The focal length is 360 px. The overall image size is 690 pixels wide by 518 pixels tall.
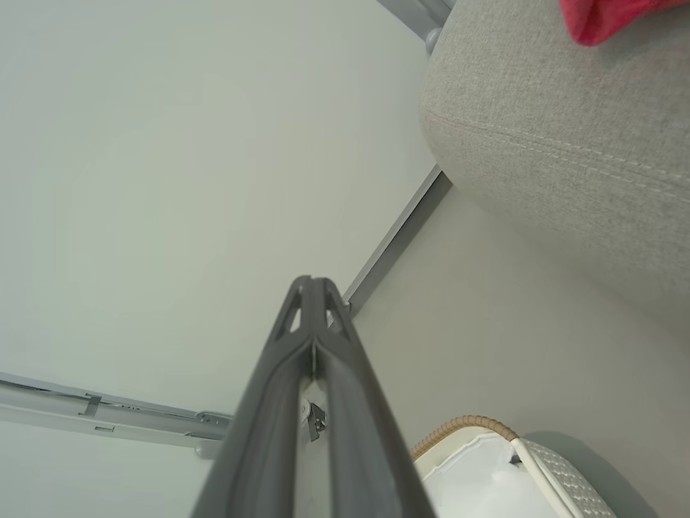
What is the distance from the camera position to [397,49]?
0.58 meters

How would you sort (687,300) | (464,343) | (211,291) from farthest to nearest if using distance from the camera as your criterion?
(211,291), (464,343), (687,300)

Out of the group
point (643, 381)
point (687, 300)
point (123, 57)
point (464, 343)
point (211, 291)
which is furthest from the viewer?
point (211, 291)

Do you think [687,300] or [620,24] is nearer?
[620,24]

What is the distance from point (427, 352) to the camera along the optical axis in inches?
26.12

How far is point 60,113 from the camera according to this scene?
1.537 feet

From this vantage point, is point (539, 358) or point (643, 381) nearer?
point (643, 381)

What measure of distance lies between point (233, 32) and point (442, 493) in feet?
2.25

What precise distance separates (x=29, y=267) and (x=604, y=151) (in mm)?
785

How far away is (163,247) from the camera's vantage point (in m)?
0.62

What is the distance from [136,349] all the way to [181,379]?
5.28 inches

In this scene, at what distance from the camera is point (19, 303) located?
57.9 centimetres

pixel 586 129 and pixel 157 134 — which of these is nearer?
pixel 586 129

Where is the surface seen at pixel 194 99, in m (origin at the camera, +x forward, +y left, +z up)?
(0.524, 0.235, 0.250)

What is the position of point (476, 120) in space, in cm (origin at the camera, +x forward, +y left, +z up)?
(28.2, -10.0, 10.6)

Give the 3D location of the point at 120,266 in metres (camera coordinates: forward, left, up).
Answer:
(0.614, 0.421, -0.015)

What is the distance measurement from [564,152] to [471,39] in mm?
137

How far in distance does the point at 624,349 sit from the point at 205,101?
65.2 cm

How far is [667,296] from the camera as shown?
8.17 inches

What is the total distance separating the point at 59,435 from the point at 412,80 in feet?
3.01

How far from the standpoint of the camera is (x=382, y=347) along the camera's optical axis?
762 millimetres

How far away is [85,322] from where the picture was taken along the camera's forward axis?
0.65 meters

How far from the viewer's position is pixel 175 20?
46.7cm
